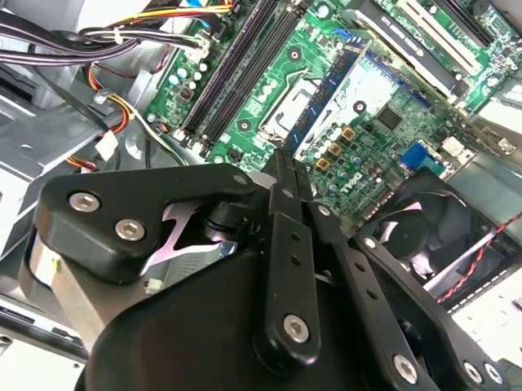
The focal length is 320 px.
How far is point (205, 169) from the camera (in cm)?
11.4
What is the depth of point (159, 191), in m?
0.09
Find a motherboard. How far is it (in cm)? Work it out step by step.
Pixel: (370, 89)
Opposite edges: (151, 114), (474, 114)
Size in pixels = 474 − 151 = 323 px
Actual size ≈ 26.0 cm
Depth = focal length × actual size / size in pixels = 320 × 26.0 / 323 = 25.8 cm
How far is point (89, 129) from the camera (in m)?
0.23
